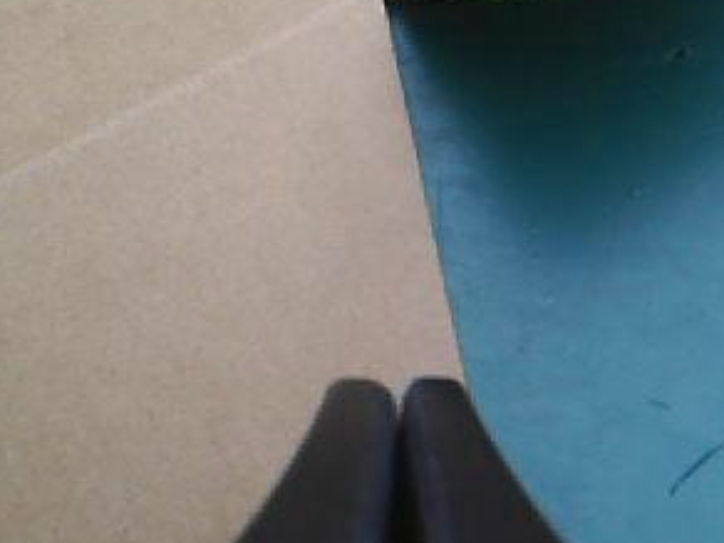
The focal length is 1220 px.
(1) Any idea how far the surface at (489, 541) is from the surface at (11, 390), in cm?
Solution: 15.2
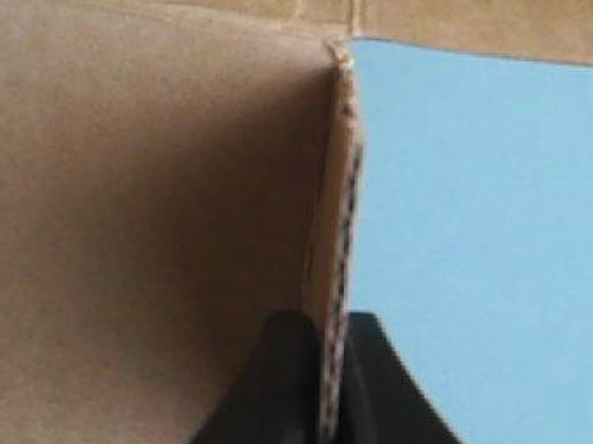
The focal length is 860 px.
(2) Any idea how far the surface at (523, 143) is from the surface at (465, 148), in cm?
Solution: 3.6
